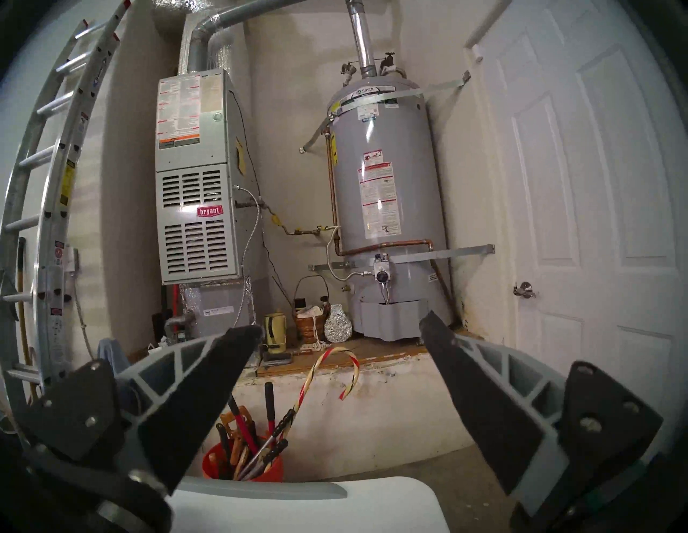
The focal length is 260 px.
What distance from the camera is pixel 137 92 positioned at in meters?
1.265

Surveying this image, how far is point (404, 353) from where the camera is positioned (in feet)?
4.019

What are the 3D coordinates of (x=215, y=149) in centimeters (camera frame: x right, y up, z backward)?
(-56.3, 50.3, -112.2)

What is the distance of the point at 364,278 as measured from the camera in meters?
1.389

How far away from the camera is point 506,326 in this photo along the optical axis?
1.122 m

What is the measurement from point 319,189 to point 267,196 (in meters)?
0.385

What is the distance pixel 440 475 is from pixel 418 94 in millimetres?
1953

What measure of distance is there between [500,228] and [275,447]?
121.6 centimetres

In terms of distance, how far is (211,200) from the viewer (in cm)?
111.9

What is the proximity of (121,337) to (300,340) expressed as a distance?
917mm

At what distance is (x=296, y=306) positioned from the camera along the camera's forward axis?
1.611 m

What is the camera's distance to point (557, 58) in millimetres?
662

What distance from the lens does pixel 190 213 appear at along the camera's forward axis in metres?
1.109

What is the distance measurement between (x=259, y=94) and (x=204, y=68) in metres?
0.748

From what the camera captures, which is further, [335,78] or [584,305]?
[335,78]

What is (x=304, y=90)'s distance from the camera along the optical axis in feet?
6.309

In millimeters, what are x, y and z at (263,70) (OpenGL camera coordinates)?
(-604, 1503, -1884)

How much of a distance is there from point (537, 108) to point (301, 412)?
1584 mm

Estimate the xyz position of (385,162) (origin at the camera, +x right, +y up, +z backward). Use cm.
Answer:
(23.6, 51.3, -133.5)

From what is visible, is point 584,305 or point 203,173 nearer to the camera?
point 584,305

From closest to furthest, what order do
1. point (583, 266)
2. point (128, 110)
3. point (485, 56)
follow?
1. point (583, 266)
2. point (485, 56)
3. point (128, 110)

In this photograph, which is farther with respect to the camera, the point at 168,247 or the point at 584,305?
the point at 168,247

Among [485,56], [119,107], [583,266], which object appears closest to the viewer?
[583,266]
